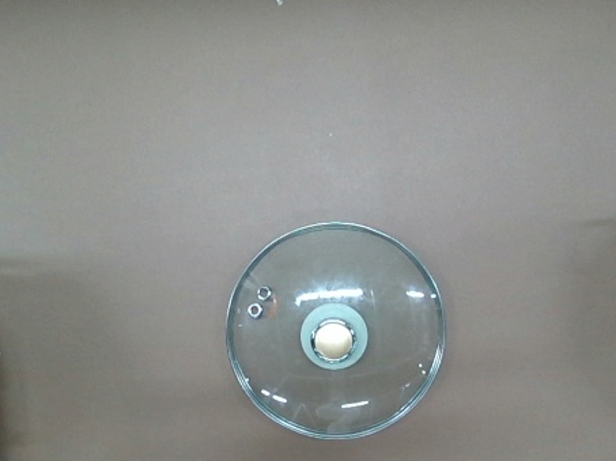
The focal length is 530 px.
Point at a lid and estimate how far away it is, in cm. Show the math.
Location: (336, 313)
Opposite edges: (227, 330), (443, 330)
Size in pixels = 443 - 227 = 216 px
Real size ~ 23.7 cm
Depth = focal length * real size / size in pixels = 530 * 23.7 / 216 = 58.2 cm
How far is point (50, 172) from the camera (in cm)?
56.3
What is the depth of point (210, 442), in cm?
59.1
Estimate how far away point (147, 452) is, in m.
0.592
